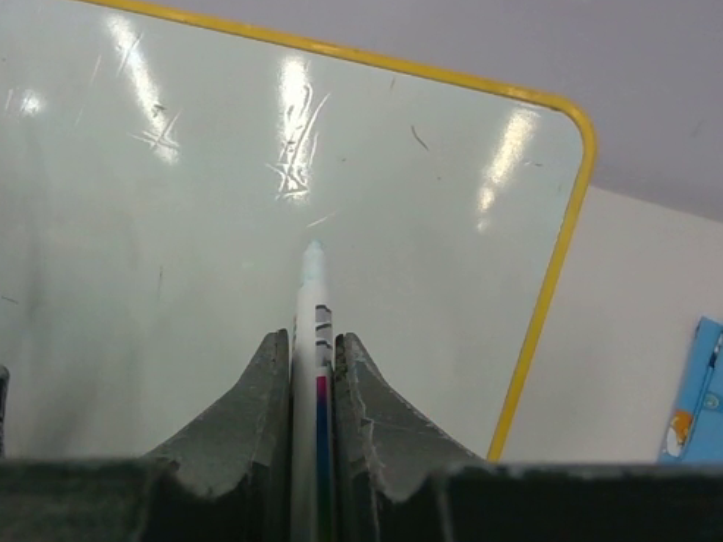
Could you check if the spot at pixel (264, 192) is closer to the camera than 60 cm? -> Yes
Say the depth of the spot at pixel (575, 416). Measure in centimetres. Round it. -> 48 cm
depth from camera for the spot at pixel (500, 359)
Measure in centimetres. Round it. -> 31 cm
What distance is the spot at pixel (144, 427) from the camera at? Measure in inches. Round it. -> 14 in
